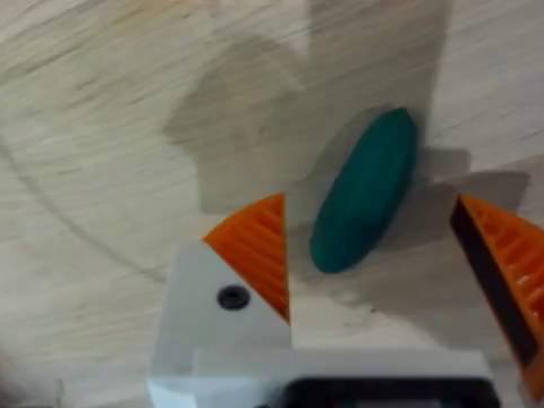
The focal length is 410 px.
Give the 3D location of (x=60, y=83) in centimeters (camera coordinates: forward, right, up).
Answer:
(20.6, -10.6, 6.0)

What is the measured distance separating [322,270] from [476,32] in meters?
0.133

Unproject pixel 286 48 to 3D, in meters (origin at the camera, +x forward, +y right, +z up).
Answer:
(0.192, 0.007, 0.072)

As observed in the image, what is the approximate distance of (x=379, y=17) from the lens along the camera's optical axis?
182 millimetres

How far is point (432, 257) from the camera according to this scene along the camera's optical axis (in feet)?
0.751

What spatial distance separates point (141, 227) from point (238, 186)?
0.216 feet

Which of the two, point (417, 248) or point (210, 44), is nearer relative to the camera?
point (210, 44)

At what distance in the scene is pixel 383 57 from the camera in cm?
18.8

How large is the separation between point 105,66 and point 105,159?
0.050 meters

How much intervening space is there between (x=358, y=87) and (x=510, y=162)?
0.084 metres

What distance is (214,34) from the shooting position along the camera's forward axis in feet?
0.629

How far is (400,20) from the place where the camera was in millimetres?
182

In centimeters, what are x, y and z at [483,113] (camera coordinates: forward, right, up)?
(19.6, 9.9, 4.2)

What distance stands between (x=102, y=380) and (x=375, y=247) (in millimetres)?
218

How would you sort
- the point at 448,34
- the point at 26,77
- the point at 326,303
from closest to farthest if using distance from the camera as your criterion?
the point at 448,34 < the point at 26,77 < the point at 326,303

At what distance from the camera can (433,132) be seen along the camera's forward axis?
20.1 centimetres

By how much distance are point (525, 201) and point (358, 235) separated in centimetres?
8.9

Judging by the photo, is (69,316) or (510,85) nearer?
(510,85)

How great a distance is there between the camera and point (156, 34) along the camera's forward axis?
193 mm

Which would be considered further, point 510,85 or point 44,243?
point 44,243

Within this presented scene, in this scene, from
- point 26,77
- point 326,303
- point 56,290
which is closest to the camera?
point 26,77

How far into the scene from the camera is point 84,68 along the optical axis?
202 millimetres

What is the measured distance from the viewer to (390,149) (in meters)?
0.184
